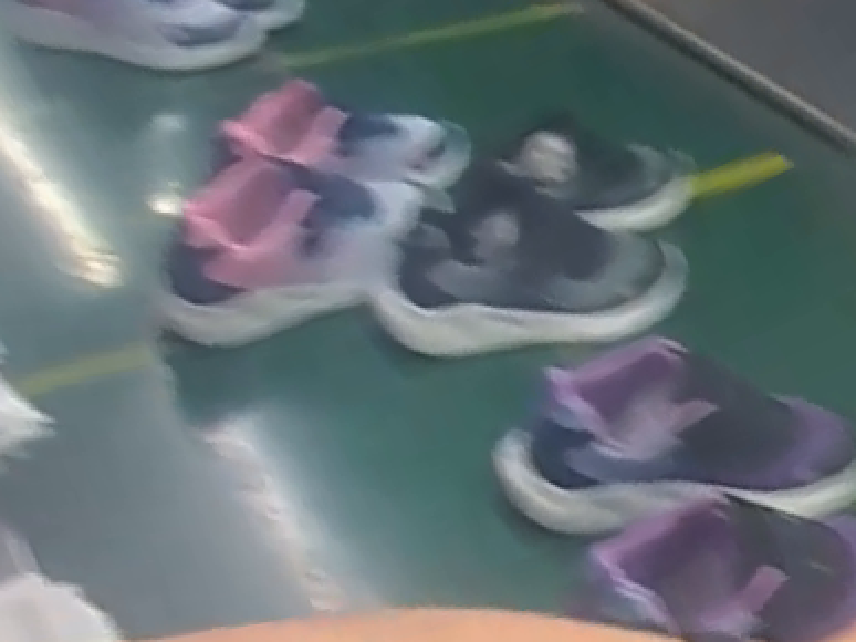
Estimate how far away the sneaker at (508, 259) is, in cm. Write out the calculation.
Edge pixels: (371, 293), (683, 293)
Physical span across the line of sight ≈ 22.0 cm
Span in pixels = 683 − 371 = 312 px
Focal length ≈ 1230 px
Distance from the camera = focal length × physical span / span in pixels = 1230 × 22.0 / 312 = 86.7 cm
